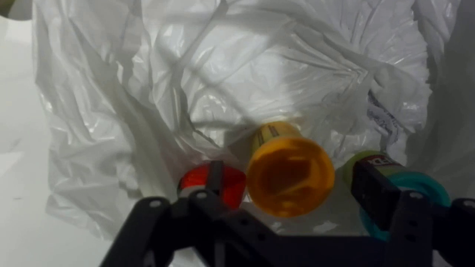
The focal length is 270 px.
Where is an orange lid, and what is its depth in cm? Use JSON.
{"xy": [290, 178], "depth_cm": 15.7}
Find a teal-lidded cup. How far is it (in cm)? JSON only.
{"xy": [421, 185], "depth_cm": 15.9}
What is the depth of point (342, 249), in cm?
8.9
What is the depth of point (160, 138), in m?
0.177
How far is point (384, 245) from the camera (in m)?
0.083
